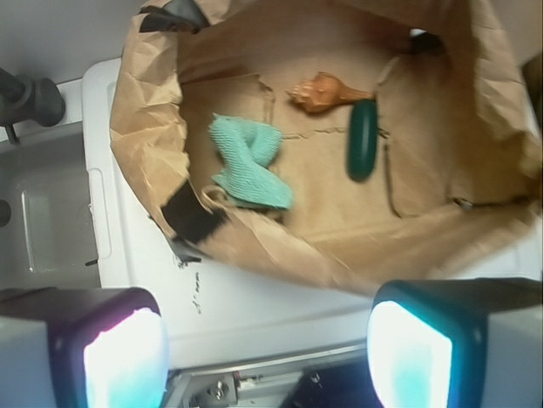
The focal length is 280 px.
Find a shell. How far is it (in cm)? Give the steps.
Pixel: (322, 93)
Opposite edges: (324, 72), (334, 107)
Size in pixels = sqrt((334 - 324)^2 + (107 - 72)^2) = 36 px
Actual size: about 3.1 cm
Distance from the camera = focal length * actual size / size in pixels = 280 * 3.1 / 36 = 24.1 cm
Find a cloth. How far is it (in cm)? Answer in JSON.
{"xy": [246, 163], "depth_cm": 20.1}
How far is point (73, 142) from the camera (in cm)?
26.8
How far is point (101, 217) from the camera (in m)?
0.25
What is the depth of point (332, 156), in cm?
25.5
